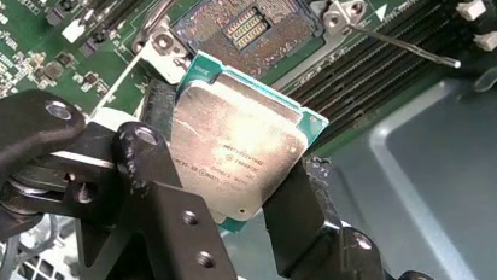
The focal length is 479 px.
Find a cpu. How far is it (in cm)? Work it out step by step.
Pixel: (235, 155)
Endpoints: (173, 115), (284, 178)
Size in the image = sqrt((284 - 173)^2 + (178 - 115)^2) = 128 px
Actual size: about 4.0 cm
Depth = focal length * actual size / size in the image = 479 * 4.0 / 128 = 15.0 cm
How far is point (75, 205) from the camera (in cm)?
11.6
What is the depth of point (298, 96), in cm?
25.8
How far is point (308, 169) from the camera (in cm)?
14.5
